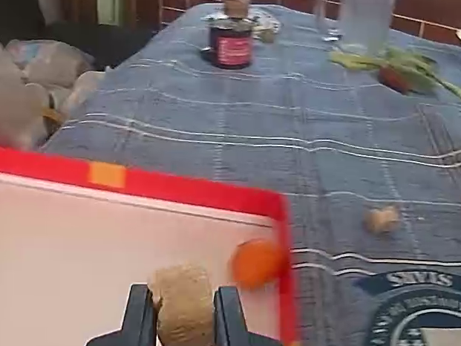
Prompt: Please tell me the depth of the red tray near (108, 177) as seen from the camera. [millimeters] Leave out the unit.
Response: 320

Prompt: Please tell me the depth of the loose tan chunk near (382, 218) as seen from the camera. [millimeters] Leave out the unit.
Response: 309

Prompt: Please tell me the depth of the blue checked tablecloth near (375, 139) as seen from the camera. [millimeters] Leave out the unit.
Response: 431

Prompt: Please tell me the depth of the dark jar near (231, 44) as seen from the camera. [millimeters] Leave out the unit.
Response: 551

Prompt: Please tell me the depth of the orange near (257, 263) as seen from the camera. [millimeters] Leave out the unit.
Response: 254

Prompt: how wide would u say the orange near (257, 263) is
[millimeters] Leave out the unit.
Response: 34

